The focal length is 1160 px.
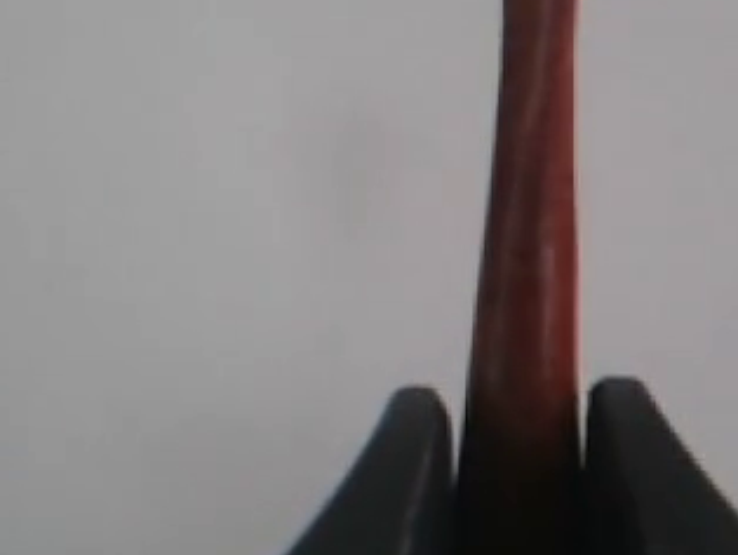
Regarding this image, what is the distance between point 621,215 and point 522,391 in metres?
0.337

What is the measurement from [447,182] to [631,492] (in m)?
0.348

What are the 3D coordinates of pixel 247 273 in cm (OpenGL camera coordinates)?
(-4.6, 0.2, -45.7)

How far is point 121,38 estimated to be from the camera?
1.461 ft

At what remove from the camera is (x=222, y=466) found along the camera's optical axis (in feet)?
1.561

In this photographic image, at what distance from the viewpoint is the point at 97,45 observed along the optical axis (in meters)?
0.447

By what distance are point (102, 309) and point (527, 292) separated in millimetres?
382

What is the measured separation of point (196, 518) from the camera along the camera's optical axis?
48.2 cm

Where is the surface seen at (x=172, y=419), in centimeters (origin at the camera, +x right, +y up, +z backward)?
(-7.5, -5.4, -47.5)

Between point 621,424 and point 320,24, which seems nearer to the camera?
point 621,424

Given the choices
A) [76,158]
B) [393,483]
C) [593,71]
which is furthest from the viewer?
[76,158]

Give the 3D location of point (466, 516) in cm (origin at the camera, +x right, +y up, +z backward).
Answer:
(0.9, -2.1, -10.6)

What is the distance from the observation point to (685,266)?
430 millimetres

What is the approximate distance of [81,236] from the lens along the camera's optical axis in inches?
18.33

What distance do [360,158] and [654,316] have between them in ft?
0.416

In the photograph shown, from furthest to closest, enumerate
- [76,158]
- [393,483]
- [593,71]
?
[76,158] > [593,71] > [393,483]

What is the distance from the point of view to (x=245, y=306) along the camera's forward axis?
46.0 cm

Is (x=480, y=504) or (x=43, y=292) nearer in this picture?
(x=480, y=504)

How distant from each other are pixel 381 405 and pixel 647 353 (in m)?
0.104

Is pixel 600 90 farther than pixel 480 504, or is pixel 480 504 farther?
pixel 600 90

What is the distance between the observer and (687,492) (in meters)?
0.093

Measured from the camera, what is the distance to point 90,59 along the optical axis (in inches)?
17.66

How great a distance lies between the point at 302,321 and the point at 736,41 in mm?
196
